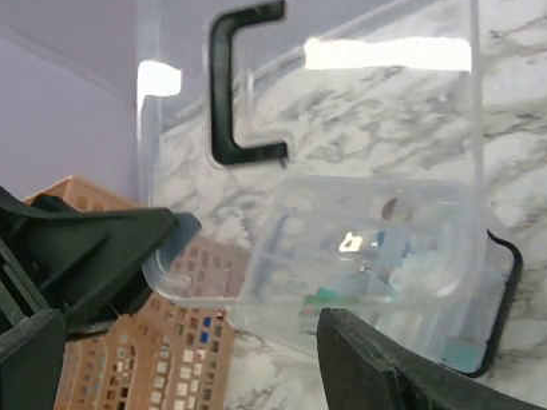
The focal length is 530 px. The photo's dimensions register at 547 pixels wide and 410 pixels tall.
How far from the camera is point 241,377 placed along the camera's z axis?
0.65 m

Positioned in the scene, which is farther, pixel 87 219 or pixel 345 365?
pixel 87 219

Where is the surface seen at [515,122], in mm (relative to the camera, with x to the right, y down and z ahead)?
(233, -79, 546)

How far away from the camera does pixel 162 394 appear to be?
0.68m

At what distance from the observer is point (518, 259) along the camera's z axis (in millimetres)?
422

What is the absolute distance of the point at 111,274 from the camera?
27.0 cm

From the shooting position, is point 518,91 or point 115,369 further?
point 115,369

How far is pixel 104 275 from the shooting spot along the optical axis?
27.1 cm

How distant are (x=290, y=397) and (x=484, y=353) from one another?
252mm

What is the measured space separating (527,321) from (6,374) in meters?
0.46

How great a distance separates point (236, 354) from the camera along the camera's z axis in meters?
0.67

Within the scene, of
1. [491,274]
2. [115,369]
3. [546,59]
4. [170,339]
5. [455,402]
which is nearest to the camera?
[455,402]

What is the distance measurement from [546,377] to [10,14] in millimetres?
888

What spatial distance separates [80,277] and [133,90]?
2.595 feet

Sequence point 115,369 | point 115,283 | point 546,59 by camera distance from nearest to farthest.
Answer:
1. point 115,283
2. point 546,59
3. point 115,369

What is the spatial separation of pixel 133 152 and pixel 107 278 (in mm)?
796

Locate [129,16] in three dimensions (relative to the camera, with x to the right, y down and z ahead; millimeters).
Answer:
(-225, -292, 822)

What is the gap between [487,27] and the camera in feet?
2.02

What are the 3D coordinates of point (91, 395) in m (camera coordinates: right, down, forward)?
(-0.275, 0.289, 0.752)

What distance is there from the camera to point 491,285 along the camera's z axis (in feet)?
1.47

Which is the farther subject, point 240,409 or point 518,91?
point 240,409

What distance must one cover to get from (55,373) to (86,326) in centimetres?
15.4

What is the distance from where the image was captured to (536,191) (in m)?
0.50
